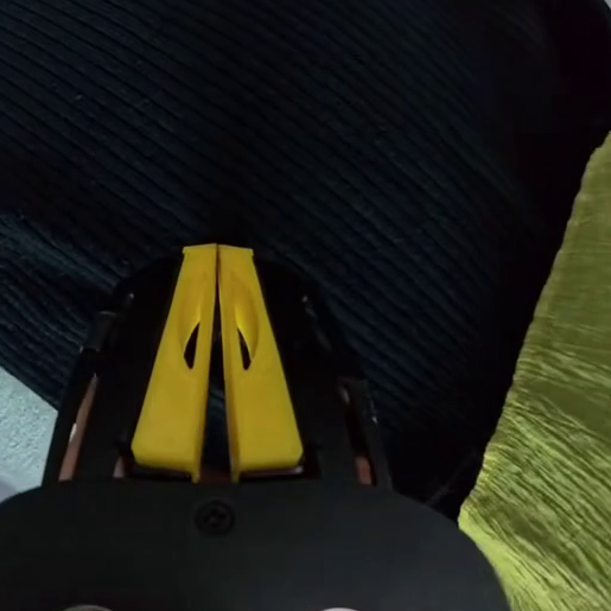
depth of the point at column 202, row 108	151 millimetres.
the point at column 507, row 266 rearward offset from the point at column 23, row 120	76 millimetres.
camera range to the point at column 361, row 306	195 millimetres.
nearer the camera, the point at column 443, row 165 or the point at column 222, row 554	The point at column 222, row 554.
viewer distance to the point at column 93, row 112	139 millimetres.
